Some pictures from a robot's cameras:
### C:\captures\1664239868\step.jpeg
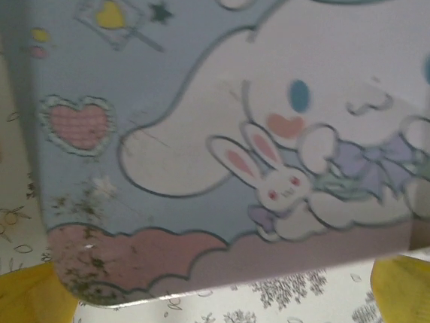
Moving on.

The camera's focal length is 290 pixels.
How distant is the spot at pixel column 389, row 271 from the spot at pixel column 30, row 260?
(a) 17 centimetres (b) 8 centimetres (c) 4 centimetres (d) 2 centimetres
(a)
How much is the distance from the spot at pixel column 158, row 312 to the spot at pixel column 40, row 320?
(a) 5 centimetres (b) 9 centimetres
(b)
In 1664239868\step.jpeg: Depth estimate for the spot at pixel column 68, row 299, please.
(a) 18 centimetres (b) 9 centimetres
(b)
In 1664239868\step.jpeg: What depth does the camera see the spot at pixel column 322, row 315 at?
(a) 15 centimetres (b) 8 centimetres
(a)
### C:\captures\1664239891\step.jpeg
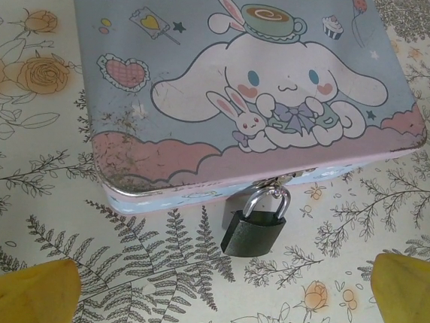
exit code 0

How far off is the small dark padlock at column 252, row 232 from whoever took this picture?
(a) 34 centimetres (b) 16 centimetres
(b)
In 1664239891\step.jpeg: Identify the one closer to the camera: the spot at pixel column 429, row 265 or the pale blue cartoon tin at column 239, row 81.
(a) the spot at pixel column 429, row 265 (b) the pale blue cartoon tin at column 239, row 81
(a)
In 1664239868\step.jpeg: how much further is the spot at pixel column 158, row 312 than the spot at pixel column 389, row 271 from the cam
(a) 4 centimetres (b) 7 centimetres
(b)
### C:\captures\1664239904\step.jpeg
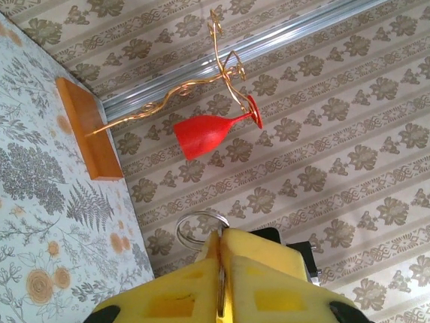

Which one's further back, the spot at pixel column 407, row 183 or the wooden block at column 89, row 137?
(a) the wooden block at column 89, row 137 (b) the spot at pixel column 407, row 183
(b)
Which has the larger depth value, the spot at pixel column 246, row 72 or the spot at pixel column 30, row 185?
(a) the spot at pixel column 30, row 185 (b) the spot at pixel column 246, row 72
(b)
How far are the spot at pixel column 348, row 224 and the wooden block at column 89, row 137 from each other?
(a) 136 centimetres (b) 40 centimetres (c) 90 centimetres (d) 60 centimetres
(d)
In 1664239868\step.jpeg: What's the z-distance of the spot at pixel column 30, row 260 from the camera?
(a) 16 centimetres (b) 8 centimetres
(a)
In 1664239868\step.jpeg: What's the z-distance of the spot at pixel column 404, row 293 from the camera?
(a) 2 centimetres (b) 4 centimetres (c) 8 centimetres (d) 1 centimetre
(c)
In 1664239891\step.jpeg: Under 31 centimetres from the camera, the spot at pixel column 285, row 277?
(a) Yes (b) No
(a)
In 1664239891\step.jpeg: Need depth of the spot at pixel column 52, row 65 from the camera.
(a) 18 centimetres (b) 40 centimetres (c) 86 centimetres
(a)
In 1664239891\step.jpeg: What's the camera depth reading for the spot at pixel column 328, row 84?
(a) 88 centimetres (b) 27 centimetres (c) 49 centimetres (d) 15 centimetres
(d)
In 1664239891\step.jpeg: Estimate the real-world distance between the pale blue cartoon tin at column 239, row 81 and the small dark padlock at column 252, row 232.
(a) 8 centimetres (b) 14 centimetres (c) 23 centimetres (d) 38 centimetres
(a)
